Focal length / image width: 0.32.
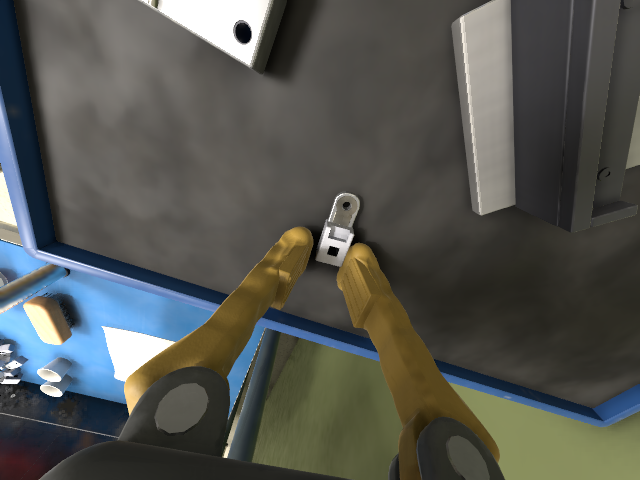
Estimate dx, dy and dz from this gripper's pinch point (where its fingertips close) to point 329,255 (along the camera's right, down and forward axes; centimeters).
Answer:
(0.2, -0.1, -0.9)

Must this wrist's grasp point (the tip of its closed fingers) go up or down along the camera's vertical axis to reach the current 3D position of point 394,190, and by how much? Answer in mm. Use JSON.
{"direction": "up", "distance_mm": 36}

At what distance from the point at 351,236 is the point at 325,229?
0.046 feet

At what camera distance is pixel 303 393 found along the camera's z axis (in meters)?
1.066

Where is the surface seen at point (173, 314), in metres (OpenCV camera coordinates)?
(-0.253, 0.129, 0.395)

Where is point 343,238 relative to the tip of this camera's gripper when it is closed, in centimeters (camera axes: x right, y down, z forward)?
(1.0, -1.1, -1.1)

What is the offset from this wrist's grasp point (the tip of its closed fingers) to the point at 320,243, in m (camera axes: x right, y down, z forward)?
(-0.003, -0.008, -0.011)

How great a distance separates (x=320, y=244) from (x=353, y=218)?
23 mm

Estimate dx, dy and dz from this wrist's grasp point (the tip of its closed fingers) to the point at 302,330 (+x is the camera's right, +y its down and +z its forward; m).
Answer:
(-0.015, 0.053, 0.023)

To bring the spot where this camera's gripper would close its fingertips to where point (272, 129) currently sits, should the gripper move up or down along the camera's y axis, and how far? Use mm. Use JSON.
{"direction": "up", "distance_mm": 62}

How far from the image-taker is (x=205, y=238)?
13.8 centimetres

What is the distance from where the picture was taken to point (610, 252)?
0.132m

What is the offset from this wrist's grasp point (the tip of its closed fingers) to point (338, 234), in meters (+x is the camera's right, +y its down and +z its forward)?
(0.007, -0.013, -0.012)

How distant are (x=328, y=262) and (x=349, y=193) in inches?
1.55

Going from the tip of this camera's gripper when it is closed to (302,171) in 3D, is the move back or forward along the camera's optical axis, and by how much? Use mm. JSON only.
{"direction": "back", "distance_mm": 18}

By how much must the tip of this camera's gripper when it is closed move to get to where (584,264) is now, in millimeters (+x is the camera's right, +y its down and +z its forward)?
(155, 5, 1)

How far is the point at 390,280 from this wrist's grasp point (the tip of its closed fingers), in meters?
0.047

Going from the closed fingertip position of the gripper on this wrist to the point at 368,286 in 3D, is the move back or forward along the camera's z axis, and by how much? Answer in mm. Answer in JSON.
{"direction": "back", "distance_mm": 33}

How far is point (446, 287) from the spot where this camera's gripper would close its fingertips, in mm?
82

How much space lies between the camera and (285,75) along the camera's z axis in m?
0.099
